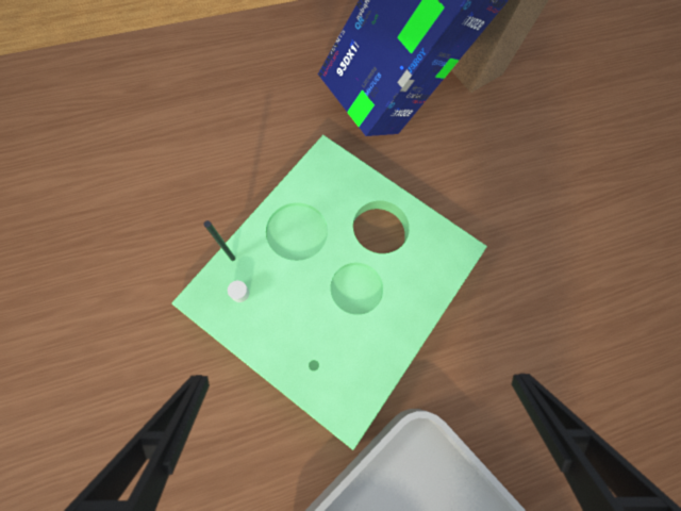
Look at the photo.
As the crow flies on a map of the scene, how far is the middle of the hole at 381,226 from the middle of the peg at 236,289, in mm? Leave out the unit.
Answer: 112
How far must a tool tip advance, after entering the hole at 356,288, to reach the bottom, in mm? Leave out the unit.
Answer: 7
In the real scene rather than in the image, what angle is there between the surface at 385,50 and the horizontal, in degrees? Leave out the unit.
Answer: 56
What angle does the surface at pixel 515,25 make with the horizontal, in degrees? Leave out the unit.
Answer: 90
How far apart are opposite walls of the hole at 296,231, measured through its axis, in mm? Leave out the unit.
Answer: 45
